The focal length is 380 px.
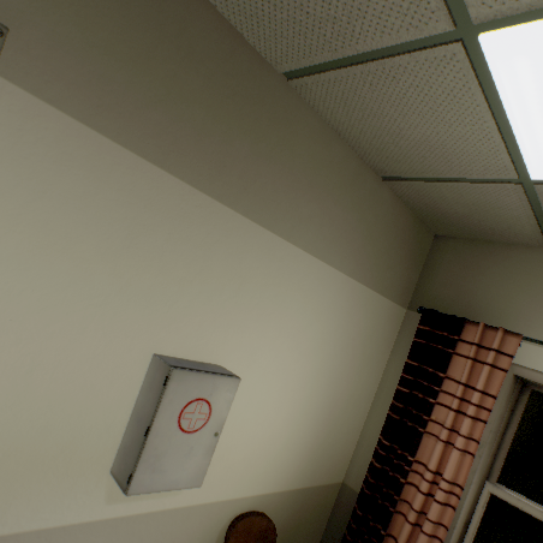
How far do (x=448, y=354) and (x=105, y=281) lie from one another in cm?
235

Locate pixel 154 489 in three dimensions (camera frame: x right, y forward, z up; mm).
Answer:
(-528, 1663, -990)

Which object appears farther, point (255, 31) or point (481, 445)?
point (481, 445)

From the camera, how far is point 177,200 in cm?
174

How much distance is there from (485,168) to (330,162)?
0.83m

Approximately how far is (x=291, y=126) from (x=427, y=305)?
6.27 ft

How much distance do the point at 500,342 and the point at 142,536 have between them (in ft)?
8.23

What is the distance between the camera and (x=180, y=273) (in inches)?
71.1

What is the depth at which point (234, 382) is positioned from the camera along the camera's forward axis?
1.87m

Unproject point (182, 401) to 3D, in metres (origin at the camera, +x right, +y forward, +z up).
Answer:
(-0.40, 1.68, -0.59)

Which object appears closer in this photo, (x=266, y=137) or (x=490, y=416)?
(x=266, y=137)

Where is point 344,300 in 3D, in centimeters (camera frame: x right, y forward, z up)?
(51, 266, -22)

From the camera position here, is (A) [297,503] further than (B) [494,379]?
Yes

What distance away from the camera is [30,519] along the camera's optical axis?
60.5 inches

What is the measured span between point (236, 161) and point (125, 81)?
548 mm

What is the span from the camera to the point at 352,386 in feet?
9.65

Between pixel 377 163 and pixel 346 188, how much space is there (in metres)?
0.25

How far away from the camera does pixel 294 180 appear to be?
7.10 ft

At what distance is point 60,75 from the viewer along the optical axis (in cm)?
140

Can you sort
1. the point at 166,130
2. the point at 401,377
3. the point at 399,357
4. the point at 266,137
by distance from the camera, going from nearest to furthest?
1. the point at 166,130
2. the point at 266,137
3. the point at 401,377
4. the point at 399,357

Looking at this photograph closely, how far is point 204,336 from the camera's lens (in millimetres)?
1949

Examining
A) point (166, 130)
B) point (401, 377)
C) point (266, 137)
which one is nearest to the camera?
point (166, 130)

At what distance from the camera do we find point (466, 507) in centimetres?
248
